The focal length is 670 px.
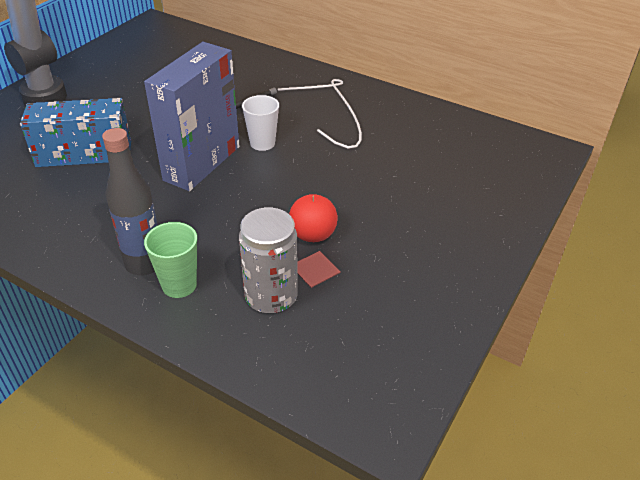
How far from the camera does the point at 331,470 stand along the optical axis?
1.591m

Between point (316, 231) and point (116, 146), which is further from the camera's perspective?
point (316, 231)

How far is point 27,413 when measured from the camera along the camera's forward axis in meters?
1.690

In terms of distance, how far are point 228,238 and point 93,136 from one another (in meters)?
0.318

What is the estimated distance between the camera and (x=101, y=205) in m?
1.110

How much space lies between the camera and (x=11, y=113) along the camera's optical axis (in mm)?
1304

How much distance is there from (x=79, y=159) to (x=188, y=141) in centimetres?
23.4

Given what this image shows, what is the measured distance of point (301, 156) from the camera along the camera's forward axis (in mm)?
1217

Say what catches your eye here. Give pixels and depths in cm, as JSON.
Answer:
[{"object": "box", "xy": [71, 130], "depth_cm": 114.0}]

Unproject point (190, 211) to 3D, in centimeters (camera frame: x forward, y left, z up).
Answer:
(110.2, 21.4, 4.7)

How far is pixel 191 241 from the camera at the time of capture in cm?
94.8

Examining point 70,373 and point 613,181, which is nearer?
point 70,373

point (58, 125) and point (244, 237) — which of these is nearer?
point (244, 237)

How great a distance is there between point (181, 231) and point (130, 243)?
0.245 ft

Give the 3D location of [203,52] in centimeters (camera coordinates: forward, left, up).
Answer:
(109.2, 19.1, 30.7)

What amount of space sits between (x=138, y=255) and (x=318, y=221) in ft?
0.879

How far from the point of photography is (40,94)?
129.2cm

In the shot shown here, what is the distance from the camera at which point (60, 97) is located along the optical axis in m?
1.321
